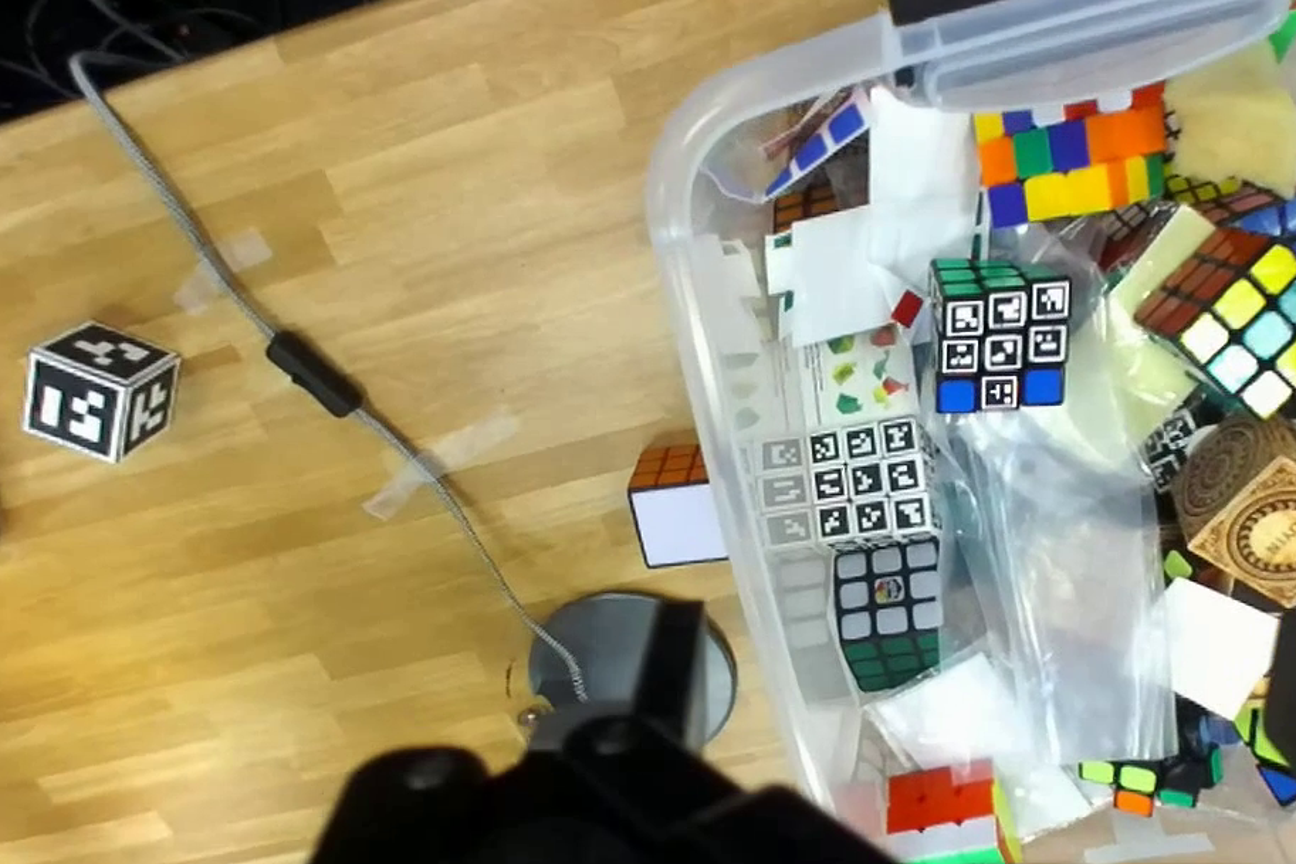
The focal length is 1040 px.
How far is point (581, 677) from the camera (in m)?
0.74
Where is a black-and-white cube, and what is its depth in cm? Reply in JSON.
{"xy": [1049, 331], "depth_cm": 44.6}
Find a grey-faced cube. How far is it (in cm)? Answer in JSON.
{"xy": [102, 378], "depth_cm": 56.7}
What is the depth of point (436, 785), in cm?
10.4
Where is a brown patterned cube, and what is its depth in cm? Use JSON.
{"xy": [1271, 494], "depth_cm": 44.5}
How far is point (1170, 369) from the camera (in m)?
0.49
